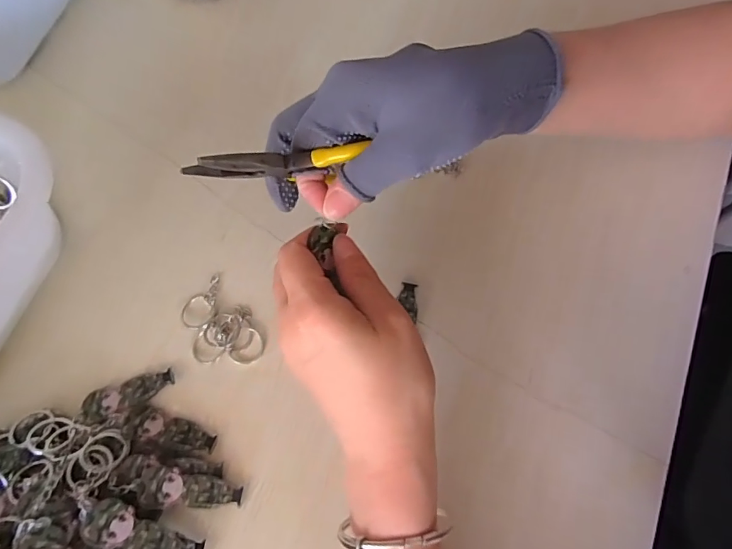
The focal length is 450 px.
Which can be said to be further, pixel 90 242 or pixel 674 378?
pixel 90 242

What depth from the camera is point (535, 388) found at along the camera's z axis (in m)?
0.286

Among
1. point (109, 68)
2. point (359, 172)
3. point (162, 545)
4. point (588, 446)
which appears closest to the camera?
point (359, 172)

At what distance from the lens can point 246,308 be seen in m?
0.307

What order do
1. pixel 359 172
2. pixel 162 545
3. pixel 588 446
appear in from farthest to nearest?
1. pixel 588 446
2. pixel 162 545
3. pixel 359 172

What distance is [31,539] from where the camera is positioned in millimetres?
230

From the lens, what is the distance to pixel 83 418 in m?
0.282

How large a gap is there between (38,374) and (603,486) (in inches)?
14.50

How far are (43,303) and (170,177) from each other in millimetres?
125

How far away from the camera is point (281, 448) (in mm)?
278

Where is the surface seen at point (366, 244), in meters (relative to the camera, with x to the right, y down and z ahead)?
(0.000, -0.021, 0.309)

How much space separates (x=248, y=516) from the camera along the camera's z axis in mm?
270

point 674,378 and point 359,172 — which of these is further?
point 674,378

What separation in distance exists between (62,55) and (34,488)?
1.107ft

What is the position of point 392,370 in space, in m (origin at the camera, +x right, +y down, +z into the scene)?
(0.012, 0.043, 0.201)

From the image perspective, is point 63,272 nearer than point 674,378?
No

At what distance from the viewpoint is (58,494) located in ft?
0.815

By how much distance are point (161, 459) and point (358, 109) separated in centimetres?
23.0

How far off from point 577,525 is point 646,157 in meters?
0.235

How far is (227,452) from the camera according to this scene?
10.99 inches

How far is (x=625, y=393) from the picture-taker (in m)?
0.282

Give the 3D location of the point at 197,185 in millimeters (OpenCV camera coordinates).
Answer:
(-125, -66, 332)
